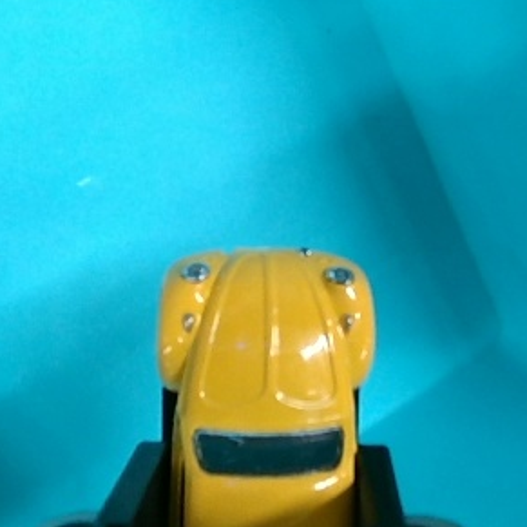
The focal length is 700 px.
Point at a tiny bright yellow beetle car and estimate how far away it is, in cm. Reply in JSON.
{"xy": [265, 330], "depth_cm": 14.7}
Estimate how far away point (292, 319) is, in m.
0.149
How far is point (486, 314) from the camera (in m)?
0.301
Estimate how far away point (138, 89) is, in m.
0.228
